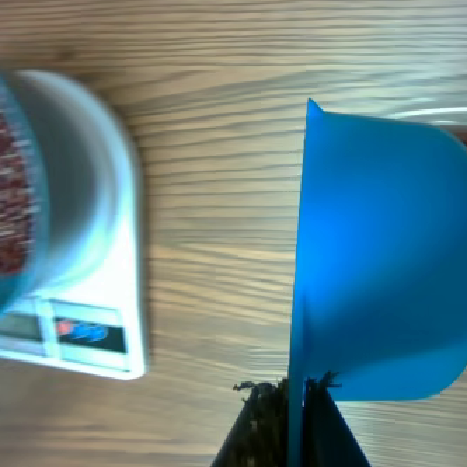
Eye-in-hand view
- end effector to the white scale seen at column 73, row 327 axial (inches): 8
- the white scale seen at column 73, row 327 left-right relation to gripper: left
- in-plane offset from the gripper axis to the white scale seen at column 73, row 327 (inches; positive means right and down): [-7, 5]
